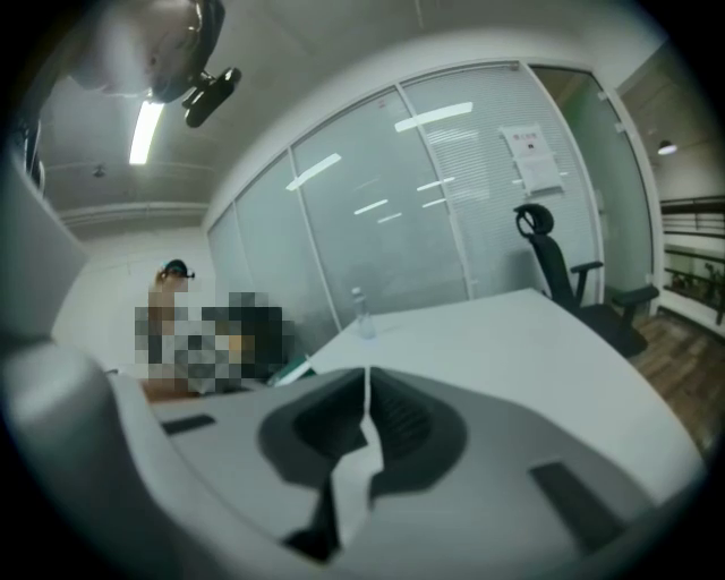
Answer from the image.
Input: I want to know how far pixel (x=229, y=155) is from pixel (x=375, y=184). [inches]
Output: 92.7 inches or so.
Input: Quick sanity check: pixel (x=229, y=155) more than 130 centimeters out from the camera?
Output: yes
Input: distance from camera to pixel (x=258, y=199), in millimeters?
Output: The camera is 1566 millimeters from pixel (x=258, y=199).
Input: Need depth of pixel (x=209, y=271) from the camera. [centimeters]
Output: Close to 224.4 centimeters.
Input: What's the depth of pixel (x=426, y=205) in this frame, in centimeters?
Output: I'd estimate 102.2 centimeters.
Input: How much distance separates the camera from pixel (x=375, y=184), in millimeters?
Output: 1108 millimeters or so.
